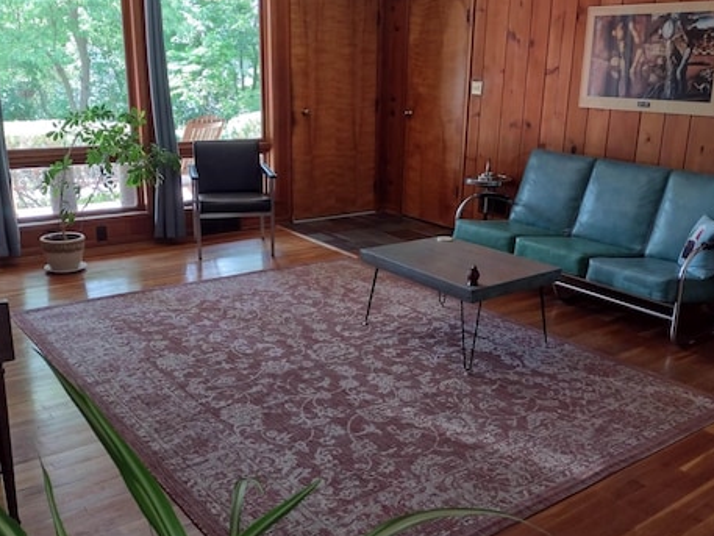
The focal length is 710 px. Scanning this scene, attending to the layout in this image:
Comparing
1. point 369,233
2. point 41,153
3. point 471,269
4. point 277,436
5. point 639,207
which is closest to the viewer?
point 277,436

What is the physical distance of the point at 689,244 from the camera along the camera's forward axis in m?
3.74

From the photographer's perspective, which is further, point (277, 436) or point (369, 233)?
point (369, 233)

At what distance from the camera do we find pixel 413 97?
6331 millimetres

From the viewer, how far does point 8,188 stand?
15.9 ft

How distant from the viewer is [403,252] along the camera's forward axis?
381 cm

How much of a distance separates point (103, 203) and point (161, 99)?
0.94 meters

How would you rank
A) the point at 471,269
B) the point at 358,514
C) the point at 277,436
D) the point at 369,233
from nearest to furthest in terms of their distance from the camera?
the point at 358,514 < the point at 277,436 < the point at 471,269 < the point at 369,233

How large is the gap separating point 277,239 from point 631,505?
3.91 meters

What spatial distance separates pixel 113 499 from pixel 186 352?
1.19 m

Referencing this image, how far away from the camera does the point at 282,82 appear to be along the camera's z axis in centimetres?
602

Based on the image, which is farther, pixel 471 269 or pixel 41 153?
pixel 41 153

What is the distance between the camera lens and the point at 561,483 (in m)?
2.48

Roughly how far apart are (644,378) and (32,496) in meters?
2.62

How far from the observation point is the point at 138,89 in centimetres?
539

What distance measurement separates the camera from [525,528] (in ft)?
7.36

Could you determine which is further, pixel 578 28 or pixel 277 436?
pixel 578 28

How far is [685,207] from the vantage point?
13.3ft

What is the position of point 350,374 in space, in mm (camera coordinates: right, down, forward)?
(-28, 495, 3298)

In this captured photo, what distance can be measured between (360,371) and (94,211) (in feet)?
10.1

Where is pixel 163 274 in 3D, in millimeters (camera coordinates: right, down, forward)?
(-1305, 42, 4808)

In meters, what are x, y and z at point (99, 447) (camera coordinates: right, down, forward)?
(-0.99, 0.69, 2.76)

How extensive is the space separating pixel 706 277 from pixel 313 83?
12.3ft
